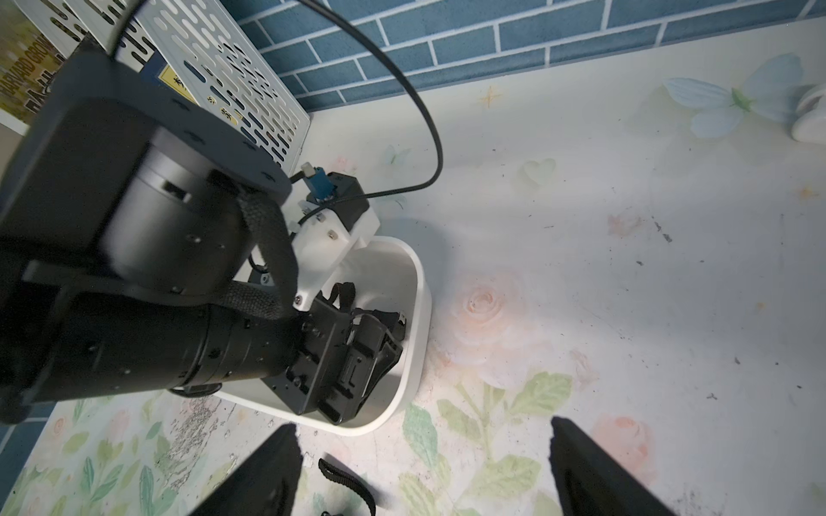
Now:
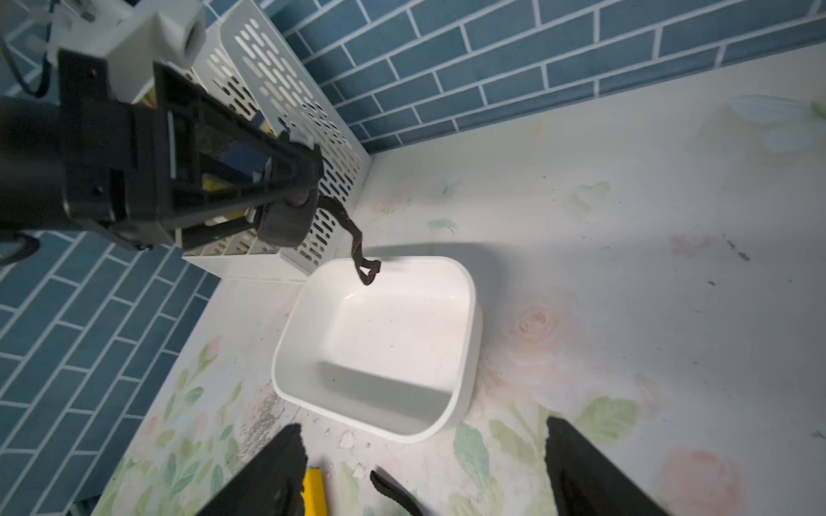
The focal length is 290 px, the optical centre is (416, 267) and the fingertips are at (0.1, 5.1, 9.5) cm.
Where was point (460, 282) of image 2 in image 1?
[408, 263]
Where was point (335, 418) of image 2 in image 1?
[278, 409]
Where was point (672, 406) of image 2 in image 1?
[601, 378]
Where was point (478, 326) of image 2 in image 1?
[426, 308]
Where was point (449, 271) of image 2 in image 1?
[396, 252]
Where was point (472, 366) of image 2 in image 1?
[421, 348]
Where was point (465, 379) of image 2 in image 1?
[414, 362]
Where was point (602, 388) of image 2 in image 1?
[542, 365]
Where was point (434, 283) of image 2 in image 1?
[380, 263]
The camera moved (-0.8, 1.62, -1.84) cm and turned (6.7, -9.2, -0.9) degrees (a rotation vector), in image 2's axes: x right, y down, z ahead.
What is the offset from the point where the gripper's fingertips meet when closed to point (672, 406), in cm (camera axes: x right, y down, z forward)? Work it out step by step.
Same point in image 1: (601, 378)
Lens distortion: small
Corrected for the turn = (601, 378) rotated by (-6.7, 9.2, 0.9) degrees = (687, 441)
Disparity in y = 441 − 406 = 35 px
Pixels from centre = 441 − 267 = 174 px
Depth = (focal length × move down − pixels from centre × move ahead) / disparity = (290 × 1.62 − 174 × (-1.84)) / 35 = (469.8 − (-320.16)) / 35 = 789.96 / 35 = 22.6 cm
Right of the camera ≈ 20.0 cm
Down from the camera ≈ 10.1 cm
From the fingertips = (right, down, depth) − fingertips = (20.0, 10.1, 22.6) − (0.1, 5.1, 9.5) = (19.9, 5.0, 13.1) cm
Between the fingers? no
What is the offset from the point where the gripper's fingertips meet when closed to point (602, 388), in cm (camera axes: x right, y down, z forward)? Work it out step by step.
Same point in image 1: (542, 365)
Lens distortion: small
Corrected for the turn = (542, 365) rotated by (-6.7, 9.2, 0.9) degrees = (609, 419)
Disparity in y = 419 − 388 = 31 px
Pixels from centre = 419 − 267 = 152 px
Depth = (focal length × move down − pixels from centre × move ahead) / disparity = (290 × 1.62 − 152 × (-1.84)) / 31 = (469.8 − (-279.68)) / 31 = 749.48 / 31 = 24.2 cm
Right of the camera ≈ 15.5 cm
Down from the camera ≈ 9.4 cm
From the fingertips = (right, down, depth) − fingertips = (15.5, 9.4, 24.2) − (0.1, 5.1, 9.5) = (15.4, 4.3, 14.7) cm
Between the fingers? no
